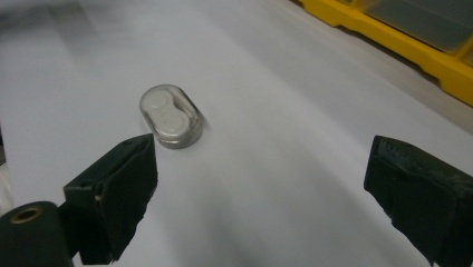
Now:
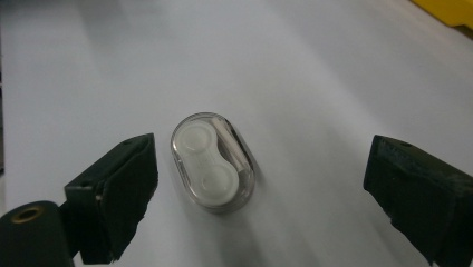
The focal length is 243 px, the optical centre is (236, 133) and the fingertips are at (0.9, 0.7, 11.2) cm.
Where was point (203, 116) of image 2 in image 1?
[163, 86]
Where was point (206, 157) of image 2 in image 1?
[166, 110]
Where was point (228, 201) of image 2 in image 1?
[182, 135]
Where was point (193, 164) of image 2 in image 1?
[156, 115]
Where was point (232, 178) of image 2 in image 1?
[185, 120]
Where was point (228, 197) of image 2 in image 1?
[182, 132]
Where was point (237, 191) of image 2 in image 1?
[188, 128]
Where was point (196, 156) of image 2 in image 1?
[159, 110]
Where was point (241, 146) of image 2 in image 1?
[190, 101]
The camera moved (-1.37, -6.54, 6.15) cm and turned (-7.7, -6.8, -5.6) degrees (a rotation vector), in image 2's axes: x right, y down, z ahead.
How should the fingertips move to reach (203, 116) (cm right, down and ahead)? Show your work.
Match in image 1: (163, 86)
Lens distortion: small
With the camera's turn undone = (163, 86) rotated by (7.7, 6.8, 5.6) degrees = (198, 47)
Parallax in y = 47 - 116 = -69 px
Pixels from centre = 47 - 133 = -86 px
Depth = (focal length · move down - pixels from centre · move ahead) / parallax = (243 · (-6.54) - (-86) · 6.15) / (-69) = (-1589.22 - (-528.9)) / (-69) = -1060.32 / (-69) = 15.4 cm
Right of the camera = (x - centre x) · depth / focal length = (203 - 236) · 15.4 / 243 = -2.1 cm
Down from the camera = (y - centre y) · depth / focal length = (116 - 133) · 15.4 / 243 = -1.1 cm
Offset = (right, down, depth) - fingertips = (-2.1, -1.1, 15.4) - (0.9, 0.7, 11.2) = (-3.0, -1.8, 4.2) cm
Between the fingers? no
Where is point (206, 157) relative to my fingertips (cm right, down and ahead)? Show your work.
Match in image 1: (166, 110)
Lens distortion: small
With the camera's turn undone = (166, 110) rotated by (7.7, 6.8, 5.6) degrees = (199, 72)
Parallax in y = 72 - 157 = -85 px
Pixels from centre = 72 - 133 = -61 px
Depth = (focal length · move down - pixels from centre · move ahead) / parallax = (243 · (-6.54) - (-61) · 6.15) / (-85) = (-1589.22 - (-375.15)) / (-85) = -1214.07 / (-85) = 14.3 cm
Right of the camera = (x - centre x) · depth / focal length = (206 - 236) · 14.3 / 243 = -1.8 cm
Down from the camera = (y - centre y) · depth / focal length = (157 - 133) · 14.3 / 243 = 1.4 cm
Offset = (right, down, depth) - fingertips = (-1.8, 1.4, 14.3) - (0.9, 0.7, 11.2) = (-2.7, 0.7, 3.1) cm
Between the fingers? no
